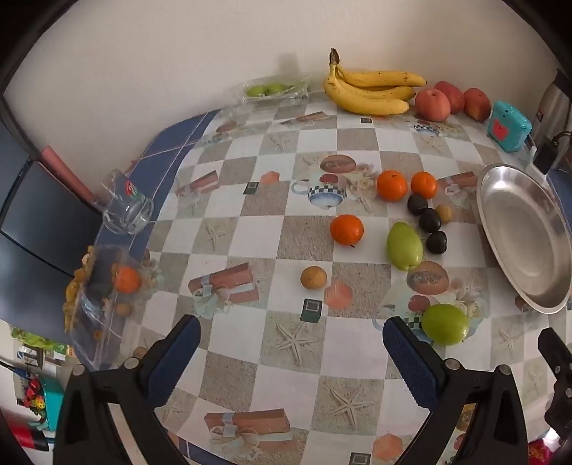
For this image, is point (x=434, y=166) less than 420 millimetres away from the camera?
yes
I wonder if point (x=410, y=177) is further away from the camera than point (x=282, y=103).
no
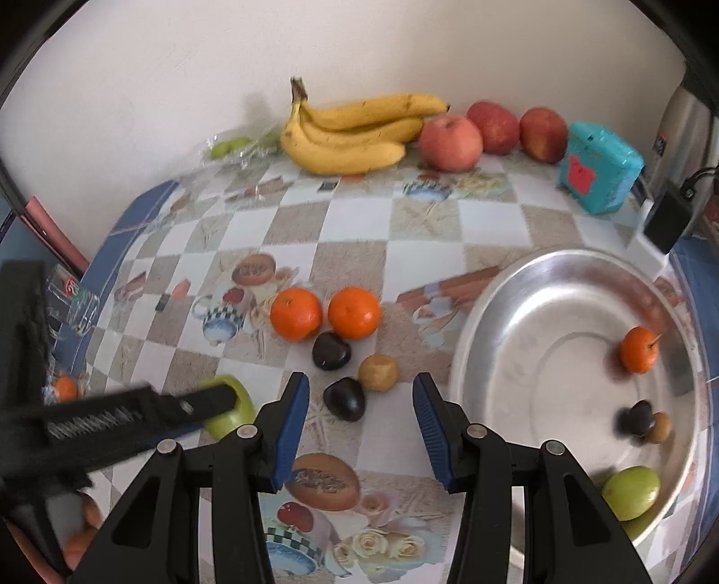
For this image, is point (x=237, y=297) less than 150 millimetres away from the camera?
no
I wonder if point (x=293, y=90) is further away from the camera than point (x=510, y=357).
yes
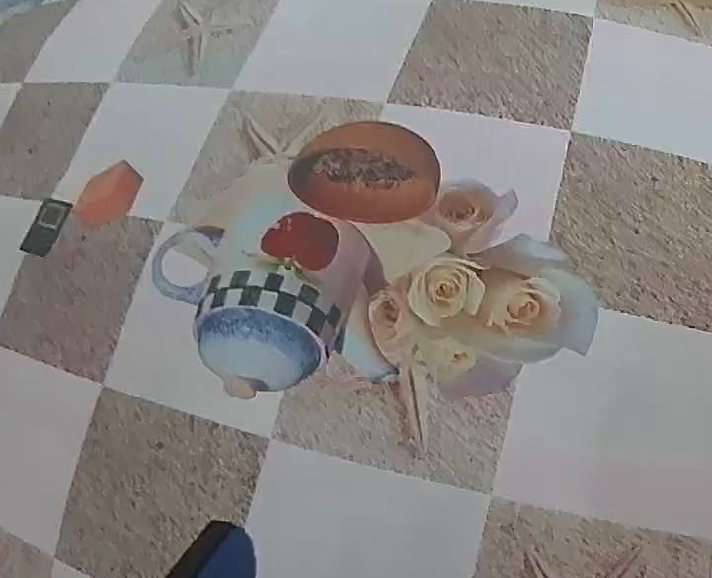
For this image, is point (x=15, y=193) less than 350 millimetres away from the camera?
yes
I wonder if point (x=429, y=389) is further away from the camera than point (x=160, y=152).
no
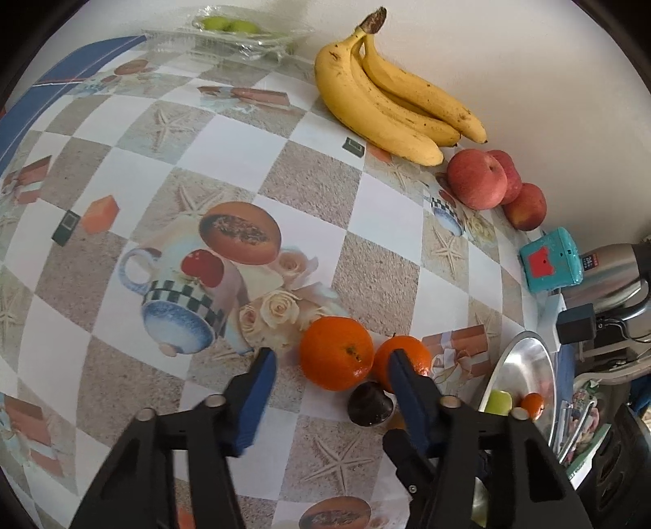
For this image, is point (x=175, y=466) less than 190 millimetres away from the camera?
yes
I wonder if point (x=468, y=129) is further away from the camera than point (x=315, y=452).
yes
